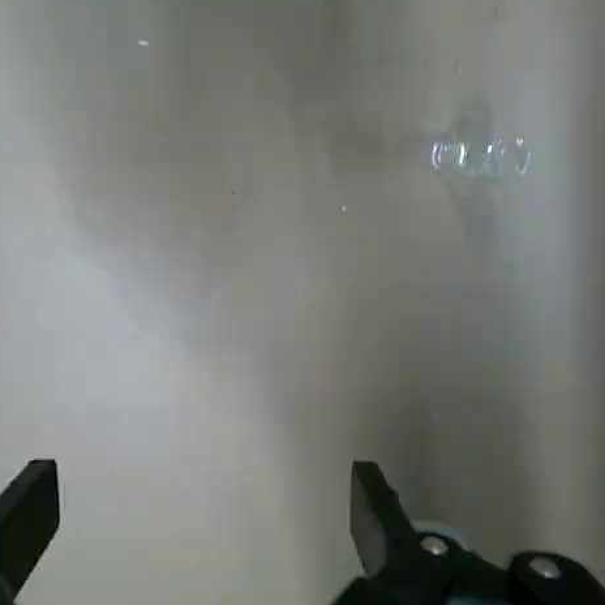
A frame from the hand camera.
**Question:** In the image seen by the wrist camera, must the arm shift upward or downward to aim at the sample vial @ (480, 157)? Answer in a sentence.
**Answer:** Head up to aim at the sample vial @ (480, 157).

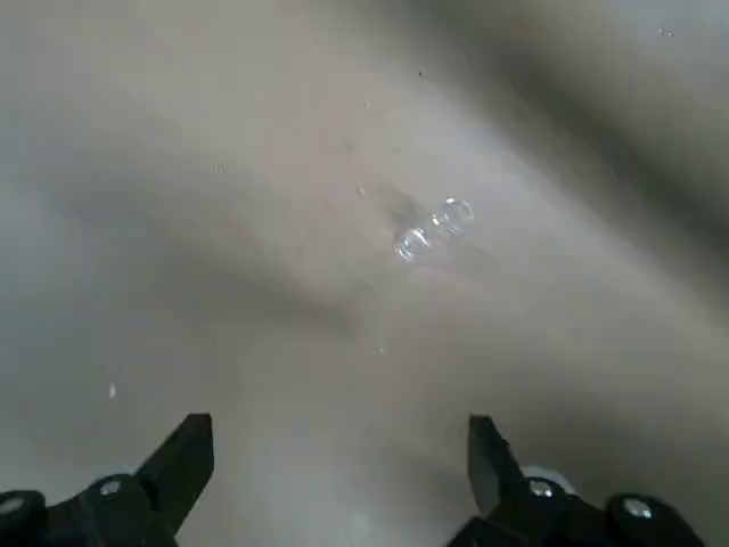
**Question:** In the image seen by the wrist camera, must the arm shift upward or downward to aim at the vial @ (433, 228)? Answer in a sentence.
**Answer:** Head up to aim at the vial @ (433, 228).

